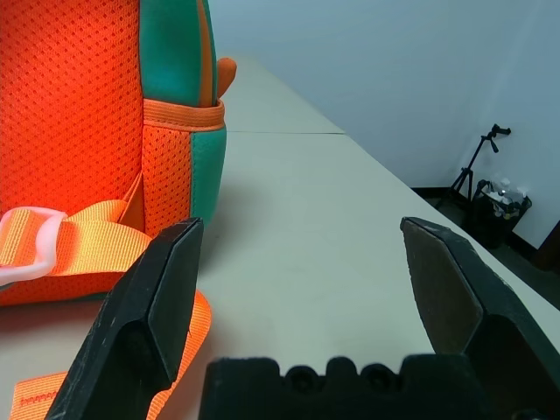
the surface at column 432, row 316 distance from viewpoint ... 0.10 metres.
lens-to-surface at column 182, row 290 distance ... 0.10 metres.
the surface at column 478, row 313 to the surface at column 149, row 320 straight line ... 0.07 metres.
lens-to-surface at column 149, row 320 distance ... 0.07 metres.
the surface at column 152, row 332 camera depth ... 0.08 metres.
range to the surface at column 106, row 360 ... 0.07 metres.
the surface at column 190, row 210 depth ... 0.19 metres.
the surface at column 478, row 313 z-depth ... 0.08 metres.
